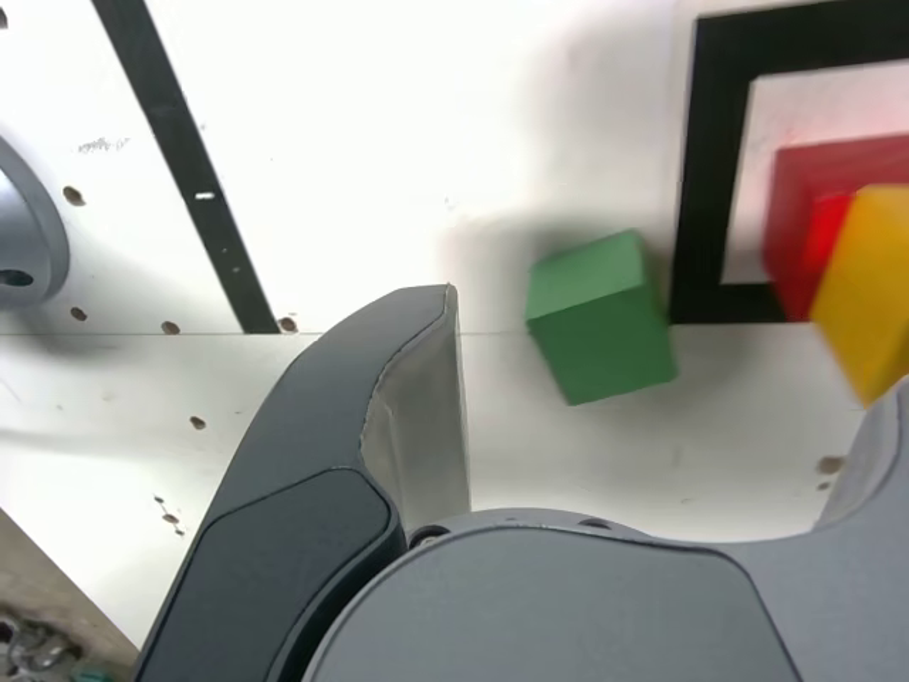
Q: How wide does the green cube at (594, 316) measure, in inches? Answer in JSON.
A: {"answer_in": 1.6}
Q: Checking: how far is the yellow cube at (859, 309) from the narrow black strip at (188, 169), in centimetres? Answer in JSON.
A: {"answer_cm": 22.7}
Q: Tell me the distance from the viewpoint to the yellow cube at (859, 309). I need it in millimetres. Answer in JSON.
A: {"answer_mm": 133}
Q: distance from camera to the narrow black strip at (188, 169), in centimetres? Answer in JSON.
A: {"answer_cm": 21.6}
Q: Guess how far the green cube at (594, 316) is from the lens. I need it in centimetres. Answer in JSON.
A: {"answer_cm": 17.4}
